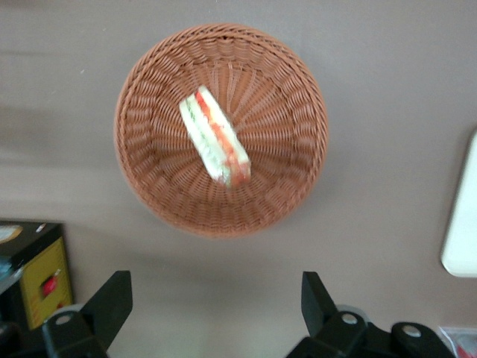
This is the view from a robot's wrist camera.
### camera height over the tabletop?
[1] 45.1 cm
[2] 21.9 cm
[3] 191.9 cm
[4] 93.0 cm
[1] 45.1 cm

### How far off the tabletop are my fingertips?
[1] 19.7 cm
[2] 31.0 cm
[2] 31.0 cm

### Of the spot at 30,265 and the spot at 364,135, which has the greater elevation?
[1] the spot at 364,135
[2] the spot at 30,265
[2] the spot at 30,265

